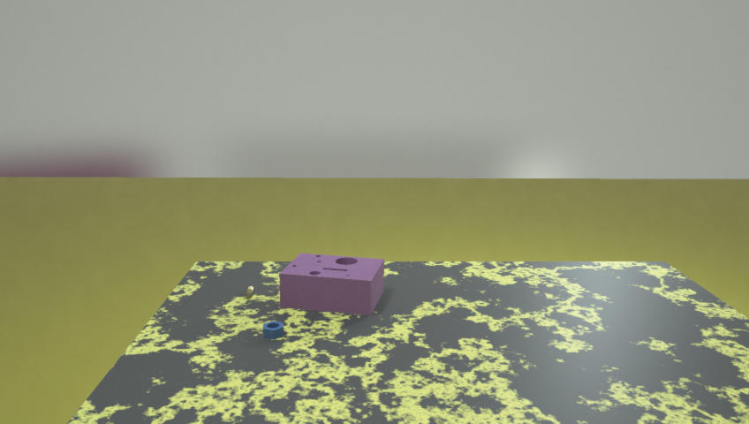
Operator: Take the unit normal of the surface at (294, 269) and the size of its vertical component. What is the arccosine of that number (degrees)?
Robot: 0°.
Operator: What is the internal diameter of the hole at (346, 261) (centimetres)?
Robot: 4.3cm.
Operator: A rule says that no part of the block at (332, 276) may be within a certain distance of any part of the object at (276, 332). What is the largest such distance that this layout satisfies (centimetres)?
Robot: 9.7cm.
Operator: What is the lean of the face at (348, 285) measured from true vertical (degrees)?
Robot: 0°.
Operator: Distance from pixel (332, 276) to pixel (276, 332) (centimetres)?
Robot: 15.6cm.
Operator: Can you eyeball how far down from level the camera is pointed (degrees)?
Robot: 14°.
